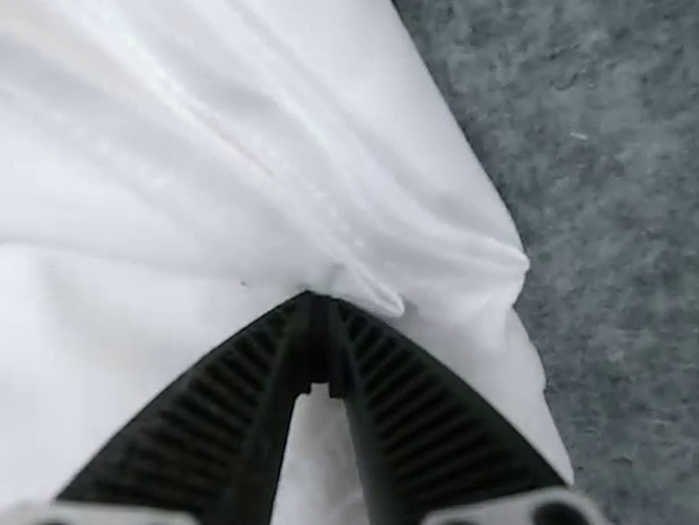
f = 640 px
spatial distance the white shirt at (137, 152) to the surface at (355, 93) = 39mm
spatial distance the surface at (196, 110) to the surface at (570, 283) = 70mm
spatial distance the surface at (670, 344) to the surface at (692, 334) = 4mm
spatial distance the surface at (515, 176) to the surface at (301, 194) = 35mm
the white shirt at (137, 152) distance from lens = 106mm
